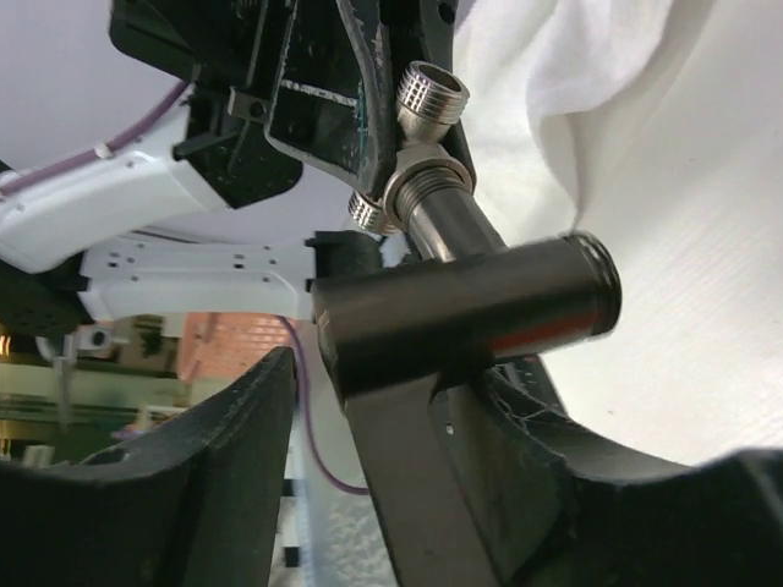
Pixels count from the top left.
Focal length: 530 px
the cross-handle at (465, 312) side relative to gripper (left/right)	Right
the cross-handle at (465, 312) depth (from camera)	10.3 cm
